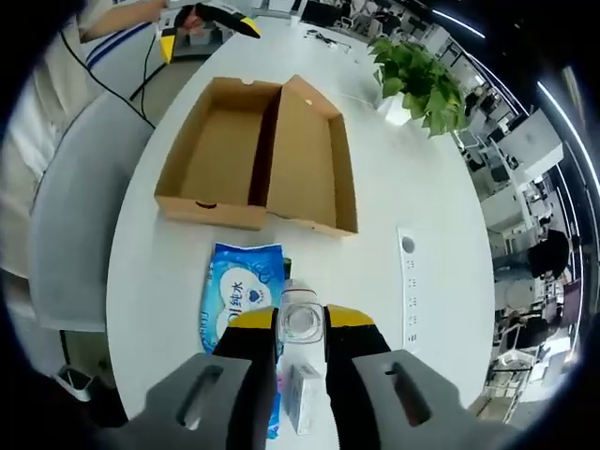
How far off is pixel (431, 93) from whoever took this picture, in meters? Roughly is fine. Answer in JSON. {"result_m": 0.34}
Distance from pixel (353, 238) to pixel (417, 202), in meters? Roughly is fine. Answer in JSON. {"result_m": 0.24}
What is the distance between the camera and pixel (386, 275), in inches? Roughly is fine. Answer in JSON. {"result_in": 14}
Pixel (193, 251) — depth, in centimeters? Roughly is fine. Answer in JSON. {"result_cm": 28}
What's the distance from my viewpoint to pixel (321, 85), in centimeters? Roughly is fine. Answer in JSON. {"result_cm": 53}
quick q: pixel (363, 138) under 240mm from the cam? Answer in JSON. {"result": false}
